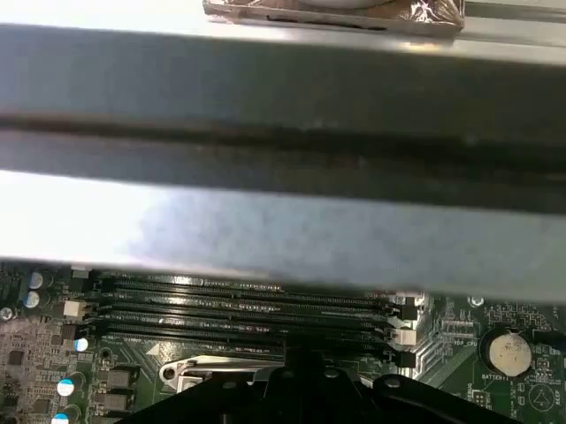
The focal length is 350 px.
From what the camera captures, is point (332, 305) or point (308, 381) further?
point (332, 305)

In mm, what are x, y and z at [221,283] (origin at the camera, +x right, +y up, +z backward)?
(-30, -33, -174)

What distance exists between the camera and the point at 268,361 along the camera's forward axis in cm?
16.9

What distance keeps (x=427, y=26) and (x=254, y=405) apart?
230 millimetres

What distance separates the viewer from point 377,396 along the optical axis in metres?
0.109

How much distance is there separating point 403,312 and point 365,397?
2.61 inches

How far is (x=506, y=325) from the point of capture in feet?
0.568

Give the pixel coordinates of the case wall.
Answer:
(283,230)

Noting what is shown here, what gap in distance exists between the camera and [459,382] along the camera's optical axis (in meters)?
0.170

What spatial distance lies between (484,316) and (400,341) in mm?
52

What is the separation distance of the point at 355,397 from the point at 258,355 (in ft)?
0.256

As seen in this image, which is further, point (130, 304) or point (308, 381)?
point (130, 304)

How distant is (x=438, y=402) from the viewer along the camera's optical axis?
9.9 cm

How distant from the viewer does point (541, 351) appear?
17.2cm

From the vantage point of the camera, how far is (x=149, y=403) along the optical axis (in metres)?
0.167

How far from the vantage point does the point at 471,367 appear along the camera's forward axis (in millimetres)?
171

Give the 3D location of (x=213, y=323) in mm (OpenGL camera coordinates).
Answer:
(-33, -52, -171)

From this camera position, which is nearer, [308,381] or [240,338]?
[308,381]
